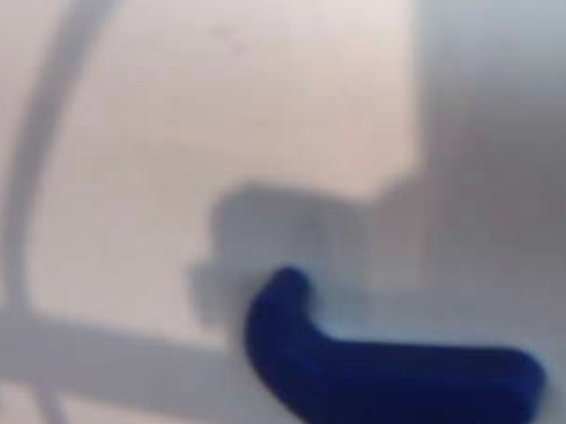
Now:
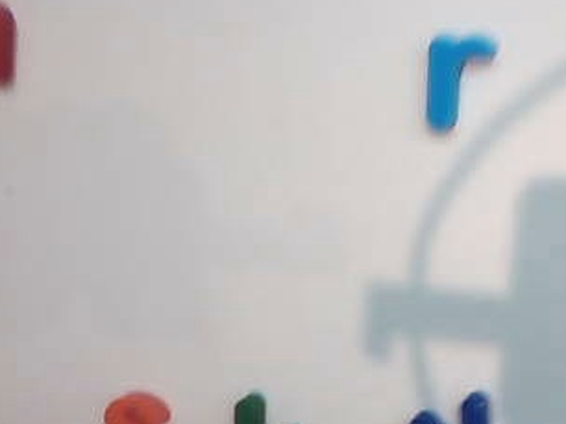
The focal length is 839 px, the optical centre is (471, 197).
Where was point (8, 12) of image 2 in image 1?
out of view
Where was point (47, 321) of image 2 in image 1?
out of view
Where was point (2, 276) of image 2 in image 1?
out of view
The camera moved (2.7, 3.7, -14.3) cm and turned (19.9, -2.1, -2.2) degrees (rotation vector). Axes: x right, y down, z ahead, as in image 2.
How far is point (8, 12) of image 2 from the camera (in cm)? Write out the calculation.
Match in image 1: out of view, so can't triangulate
Depth ≈ 23.8 cm
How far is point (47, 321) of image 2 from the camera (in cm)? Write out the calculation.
Match in image 1: out of view, so can't triangulate
Depth ≈ 25.0 cm
